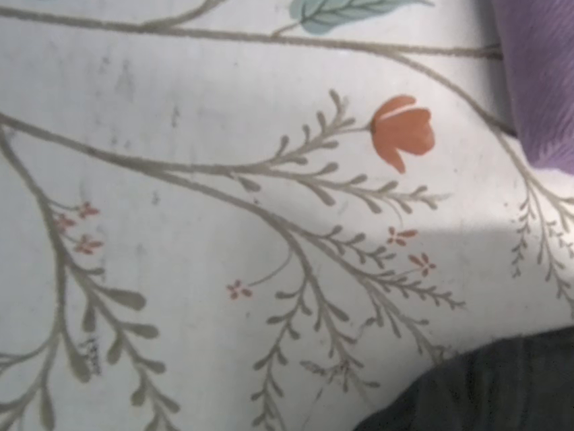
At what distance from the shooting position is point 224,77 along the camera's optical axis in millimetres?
113

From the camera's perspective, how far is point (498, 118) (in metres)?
0.10

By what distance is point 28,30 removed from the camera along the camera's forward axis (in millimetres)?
120

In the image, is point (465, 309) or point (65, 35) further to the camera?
point (65, 35)

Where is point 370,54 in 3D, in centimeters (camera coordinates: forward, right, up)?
(11.0, 2.0, 3.5)

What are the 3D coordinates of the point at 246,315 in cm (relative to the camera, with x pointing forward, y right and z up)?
(10.5, -0.8, -2.1)

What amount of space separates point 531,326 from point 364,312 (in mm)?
41

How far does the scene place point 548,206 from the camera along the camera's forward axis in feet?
0.32

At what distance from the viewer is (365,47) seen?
11.0 centimetres

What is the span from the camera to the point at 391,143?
0.11 m

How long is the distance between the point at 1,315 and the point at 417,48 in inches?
4.04

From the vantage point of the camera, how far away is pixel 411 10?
0.11 metres

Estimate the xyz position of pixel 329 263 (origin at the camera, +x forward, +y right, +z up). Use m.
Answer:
(0.104, 0.010, -0.010)

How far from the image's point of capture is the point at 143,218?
111 millimetres

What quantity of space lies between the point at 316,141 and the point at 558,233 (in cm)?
6.1

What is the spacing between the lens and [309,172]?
0.353 feet

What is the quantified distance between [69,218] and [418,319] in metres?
0.08

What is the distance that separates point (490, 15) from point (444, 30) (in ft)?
0.04

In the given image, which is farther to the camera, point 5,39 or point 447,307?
point 5,39
